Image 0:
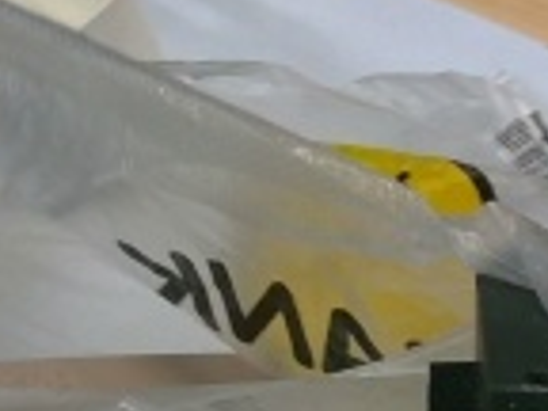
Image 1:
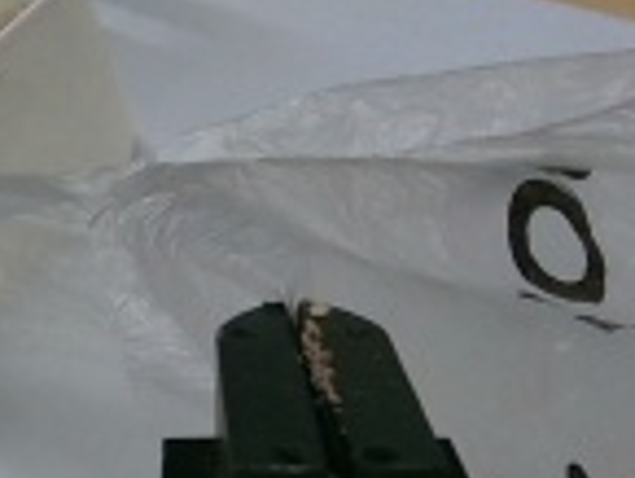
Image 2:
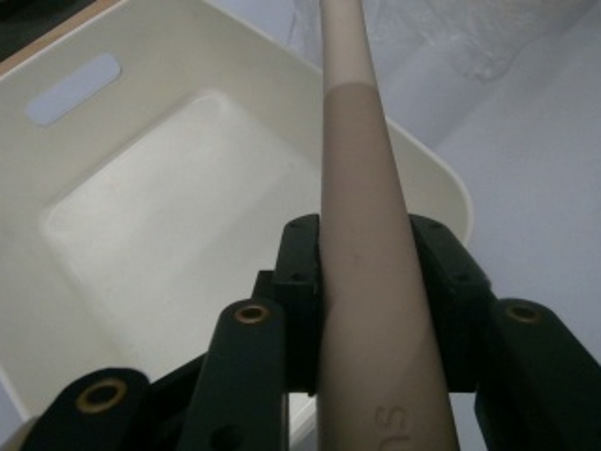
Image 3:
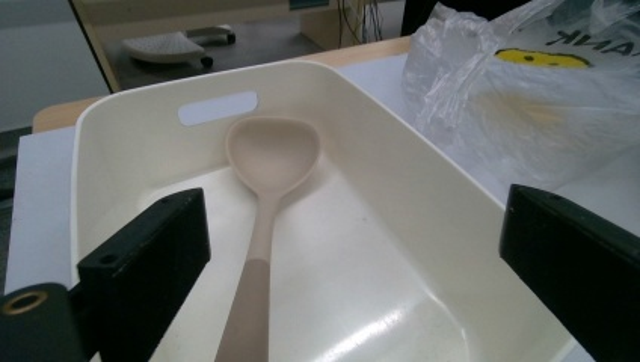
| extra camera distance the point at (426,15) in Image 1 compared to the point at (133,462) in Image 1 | 12.6 cm |
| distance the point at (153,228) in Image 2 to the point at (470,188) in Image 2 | 22.9 cm |
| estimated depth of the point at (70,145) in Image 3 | 33.4 cm |
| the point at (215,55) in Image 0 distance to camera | 50.4 cm |
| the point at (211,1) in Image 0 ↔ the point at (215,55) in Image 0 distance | 5.1 cm |
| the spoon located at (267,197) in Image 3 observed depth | 26.6 cm |
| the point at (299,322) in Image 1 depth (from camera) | 11.8 cm |
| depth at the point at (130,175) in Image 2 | 32.6 cm |
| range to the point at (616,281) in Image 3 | 6.3 cm |
